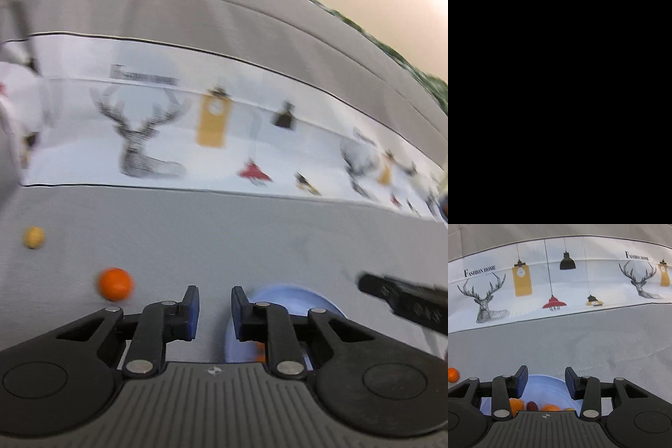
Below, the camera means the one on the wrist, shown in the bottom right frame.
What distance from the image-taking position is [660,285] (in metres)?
0.533

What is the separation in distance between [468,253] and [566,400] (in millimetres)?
566

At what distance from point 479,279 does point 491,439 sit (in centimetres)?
56.4

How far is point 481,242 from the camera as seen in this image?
0.411 m

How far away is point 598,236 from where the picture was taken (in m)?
0.443

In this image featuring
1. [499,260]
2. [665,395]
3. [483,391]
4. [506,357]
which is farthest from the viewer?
[499,260]

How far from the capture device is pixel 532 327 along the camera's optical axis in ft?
1.390

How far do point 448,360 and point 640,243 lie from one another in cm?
78.2

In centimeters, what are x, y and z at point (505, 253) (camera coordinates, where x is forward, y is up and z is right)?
(44.6, 29.0, -18.7)

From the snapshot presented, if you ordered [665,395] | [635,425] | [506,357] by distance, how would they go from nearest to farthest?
[635,425] → [665,395] → [506,357]

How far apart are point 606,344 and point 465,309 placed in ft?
1.644

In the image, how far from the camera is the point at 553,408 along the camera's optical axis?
21.8cm

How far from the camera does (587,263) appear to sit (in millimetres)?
488

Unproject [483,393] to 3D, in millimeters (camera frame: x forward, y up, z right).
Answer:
(83, -38, -49)

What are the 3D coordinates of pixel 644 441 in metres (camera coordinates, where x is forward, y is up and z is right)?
(0.037, -0.036, 0.030)

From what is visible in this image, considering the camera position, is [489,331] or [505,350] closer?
[505,350]

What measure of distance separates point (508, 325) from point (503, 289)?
0.153 meters

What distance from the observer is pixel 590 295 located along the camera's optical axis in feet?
1.700

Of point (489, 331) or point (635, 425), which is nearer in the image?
point (635, 425)

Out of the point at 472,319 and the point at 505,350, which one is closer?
the point at 505,350

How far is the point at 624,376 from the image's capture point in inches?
11.19

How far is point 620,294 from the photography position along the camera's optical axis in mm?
523

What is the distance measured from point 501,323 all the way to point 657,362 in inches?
17.71
